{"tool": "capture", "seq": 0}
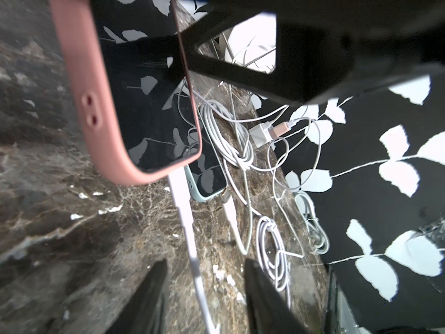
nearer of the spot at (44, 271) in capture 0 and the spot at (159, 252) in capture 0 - the spot at (44, 271) in capture 0
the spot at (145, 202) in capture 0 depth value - 0.150 meters
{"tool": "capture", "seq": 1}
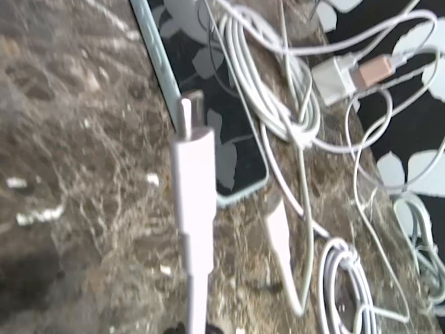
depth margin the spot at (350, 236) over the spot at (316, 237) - 0.065 meters
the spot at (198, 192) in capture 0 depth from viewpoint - 0.199 meters
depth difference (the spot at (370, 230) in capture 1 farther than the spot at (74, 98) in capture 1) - 0.275 meters
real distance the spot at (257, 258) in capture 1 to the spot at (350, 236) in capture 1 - 0.179 meters
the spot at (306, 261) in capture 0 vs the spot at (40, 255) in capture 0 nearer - the spot at (40, 255) in capture 0
